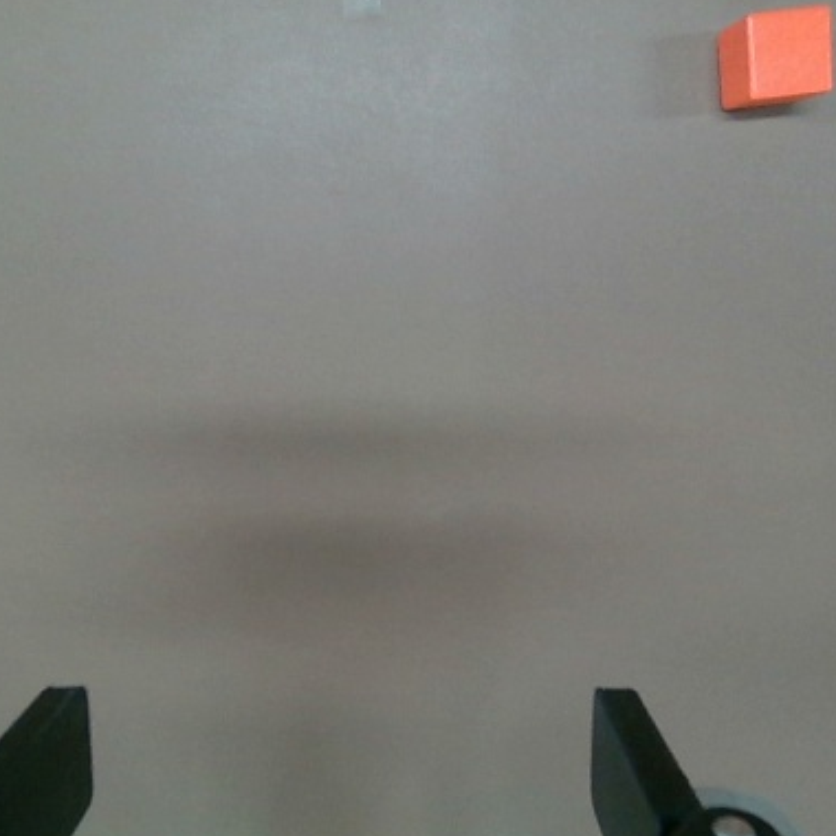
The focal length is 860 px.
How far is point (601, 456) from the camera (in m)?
0.596
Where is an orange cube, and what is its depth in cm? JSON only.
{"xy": [775, 53], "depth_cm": 50.2}
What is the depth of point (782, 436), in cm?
59.4
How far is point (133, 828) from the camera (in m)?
0.650
